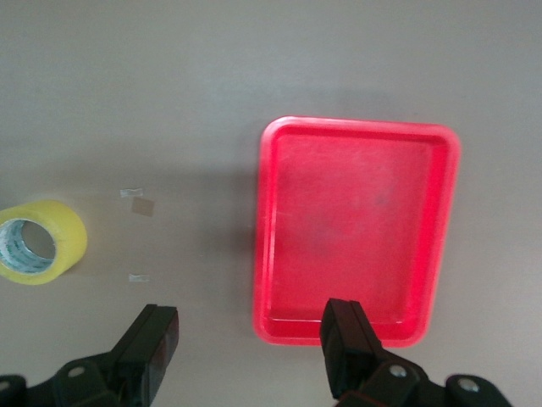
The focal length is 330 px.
**What's the depth of the spot at pixel column 219, row 264 in this frame, in mm?**
490

**Find the depth of the spot at pixel column 182, row 155. (in mm)**
452

**Which is at a greater distance from the camera, the spot at pixel column 434, row 374 or the spot at pixel column 210, row 202?**
spot at pixel column 434, row 374

**Guess how far the tape @ column 38, row 242 is from the lens. (in mm)**
472

**Is the separation between the spot at pixel column 168, row 320 and the camera under 80 millimetres? Yes or no?**
No

**how far the tape @ column 38, row 242 from the spot at pixel column 168, row 320
(in mm)**
398

**What depth would a depth sensor at the camera report for the spot at pixel column 464, row 76, in mm?**
438

**Depth of the spot at pixel column 350, row 272 from the viewer, in mm?**
496

